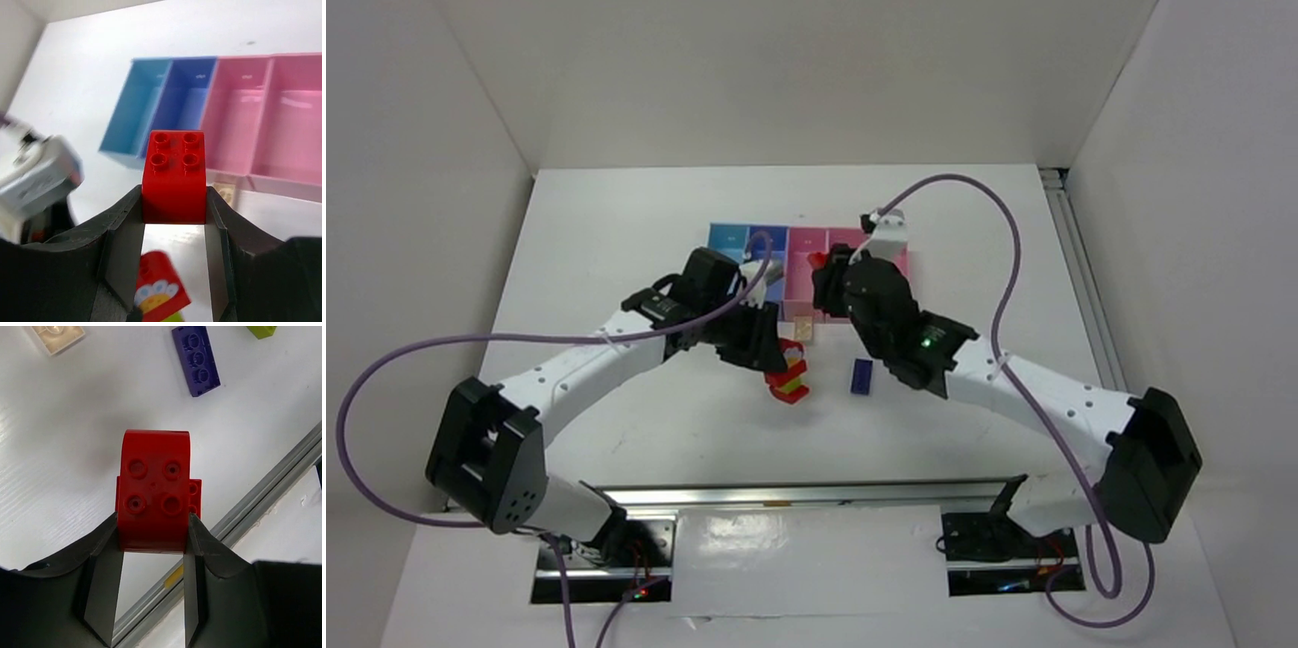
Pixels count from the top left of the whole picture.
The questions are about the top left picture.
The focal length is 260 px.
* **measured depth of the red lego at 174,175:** 13 cm
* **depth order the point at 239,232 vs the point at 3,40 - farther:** The point at 3,40
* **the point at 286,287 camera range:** 3 cm
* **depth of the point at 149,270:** 24 cm
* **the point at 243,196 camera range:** 35 cm
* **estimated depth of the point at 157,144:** 14 cm
